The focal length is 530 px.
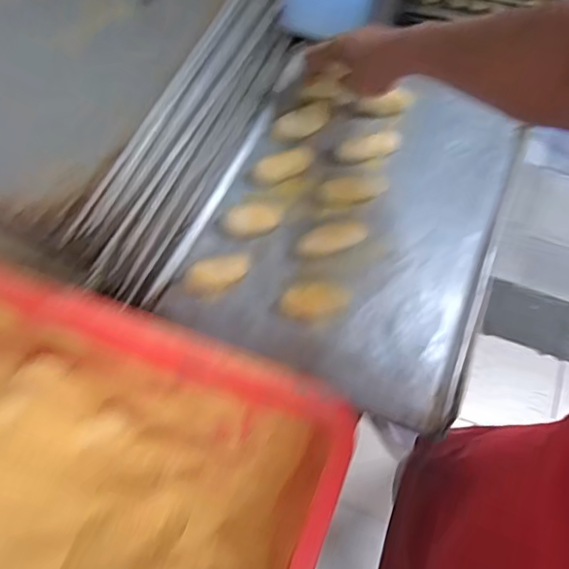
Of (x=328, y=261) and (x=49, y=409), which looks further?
(x=328, y=261)

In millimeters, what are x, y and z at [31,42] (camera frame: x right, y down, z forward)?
(-224, -213, 471)

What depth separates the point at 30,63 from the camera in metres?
0.47

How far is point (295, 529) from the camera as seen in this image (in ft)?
1.51

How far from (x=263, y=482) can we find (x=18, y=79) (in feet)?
1.40

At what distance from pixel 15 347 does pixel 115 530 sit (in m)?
0.21

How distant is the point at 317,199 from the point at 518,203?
54.14 inches

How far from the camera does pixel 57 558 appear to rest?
0.43m

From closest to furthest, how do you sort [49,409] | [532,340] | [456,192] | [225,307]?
1. [49,409]
2. [225,307]
3. [456,192]
4. [532,340]

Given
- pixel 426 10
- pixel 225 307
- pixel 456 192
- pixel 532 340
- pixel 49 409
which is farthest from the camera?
pixel 426 10

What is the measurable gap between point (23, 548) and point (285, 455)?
228 millimetres

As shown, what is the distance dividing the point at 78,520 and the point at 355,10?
1698mm

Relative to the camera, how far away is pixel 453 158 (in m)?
0.67

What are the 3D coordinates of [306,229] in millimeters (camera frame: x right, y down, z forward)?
(25, -63, 608)

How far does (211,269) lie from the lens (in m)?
0.58

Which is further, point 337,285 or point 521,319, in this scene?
point 521,319

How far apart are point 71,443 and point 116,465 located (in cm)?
4.5

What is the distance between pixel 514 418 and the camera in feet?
4.58

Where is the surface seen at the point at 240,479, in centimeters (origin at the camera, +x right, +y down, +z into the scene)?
(-4.0, 18.1, 49.5)

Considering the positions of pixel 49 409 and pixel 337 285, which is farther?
pixel 337 285

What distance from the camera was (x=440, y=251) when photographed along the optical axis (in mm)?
612

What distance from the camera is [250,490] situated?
0.49m

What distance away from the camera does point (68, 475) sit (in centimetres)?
46.7
